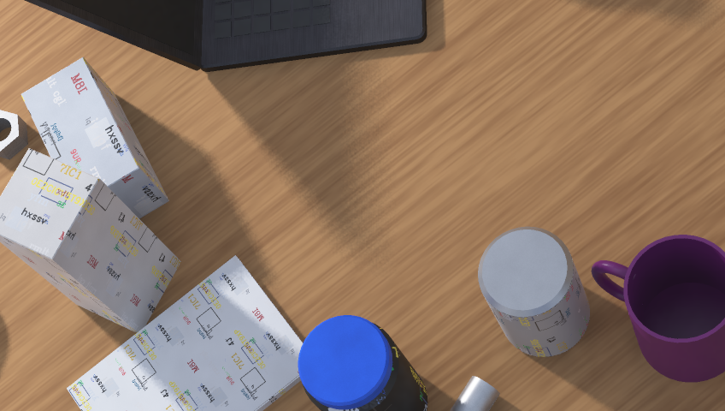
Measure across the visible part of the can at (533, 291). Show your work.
Actual span ~ 7.1 cm
Opposite edges: (493, 312), (576, 271)
Span in pixels = sqrt((576 - 493)**2 + (312 - 271)**2) = 93 px
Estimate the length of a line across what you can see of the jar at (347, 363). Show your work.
Actual span ~ 8.9 cm
Opposite edges: (298, 363), (409, 363)
Span in pixels = 409 - 298 = 111 px
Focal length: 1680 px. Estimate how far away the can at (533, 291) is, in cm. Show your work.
Depth = focal length * actual span / span in pixels = 1680 * 7.1 / 93 = 128.3 cm
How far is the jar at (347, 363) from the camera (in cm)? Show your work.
Depth = focal length * actual span / span in pixels = 1680 * 8.9 / 111 = 134.7 cm
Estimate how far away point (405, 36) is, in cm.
150.4
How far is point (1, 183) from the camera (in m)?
1.566
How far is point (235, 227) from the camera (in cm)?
148.7
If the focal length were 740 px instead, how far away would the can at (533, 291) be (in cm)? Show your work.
Depth = focal length * actual span / span in pixels = 740 * 7.1 / 93 = 56.5 cm
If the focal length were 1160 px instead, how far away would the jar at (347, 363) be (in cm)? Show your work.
Depth = focal length * actual span / span in pixels = 1160 * 8.9 / 111 = 93.0 cm
